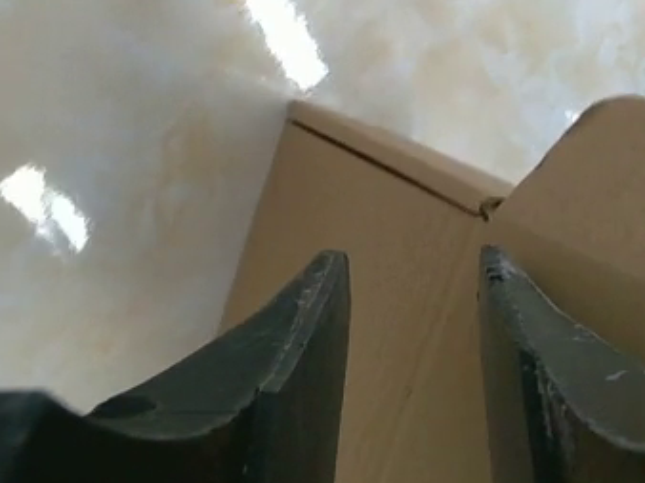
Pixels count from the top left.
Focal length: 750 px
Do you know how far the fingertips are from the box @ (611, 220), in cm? Around 4.0 centimeters to the box @ (611, 220).
